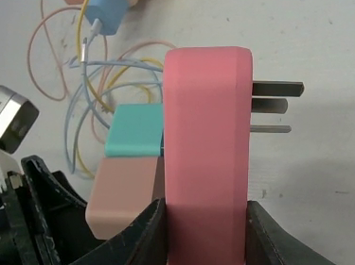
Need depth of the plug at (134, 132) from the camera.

208 mm

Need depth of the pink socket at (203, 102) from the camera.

124 mm

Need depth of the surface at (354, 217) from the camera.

255 mm

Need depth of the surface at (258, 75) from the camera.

342 mm

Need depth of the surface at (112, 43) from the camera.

488 mm

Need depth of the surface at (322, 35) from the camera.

315 mm

